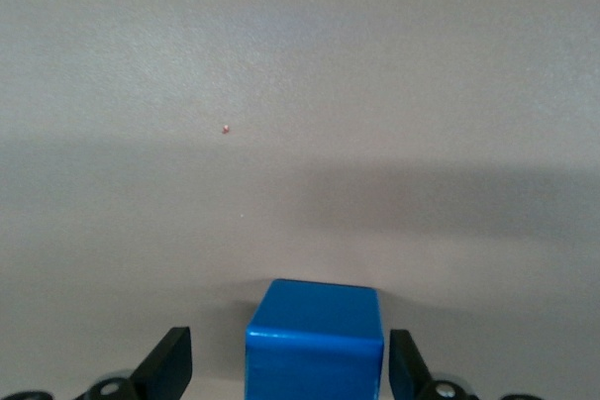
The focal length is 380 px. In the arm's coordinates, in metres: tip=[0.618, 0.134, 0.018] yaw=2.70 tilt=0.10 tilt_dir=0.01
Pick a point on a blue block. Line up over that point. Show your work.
Blue block: pixel (315, 343)
Spot straight below the gripper: (294, 342)
Offset right in the picture ≈ 0.011 m
Offset up in the picture ≈ 0.014 m
Picture right, in the arm's axes = (cos(yaw), sin(yaw)) = (cos(2.70), sin(2.70)) = (-0.904, 0.427)
Picture up, in the arm's axes = (-sin(yaw), cos(yaw)) = (-0.427, -0.904)
Move = offset right × picture right + offset up × picture up = 0.011 × (-0.904, 0.427) + 0.014 × (-0.427, -0.904) = (-0.016, -0.008) m
New position = tip + move = (0.618, 0.134) + (-0.016, -0.008) = (0.602, 0.126) m
Length of the move = √((-0.016)² + (-0.008)²) = 0.018 m
Lined up already (within 0.02 m)? 0.018 < 0.02, so yes
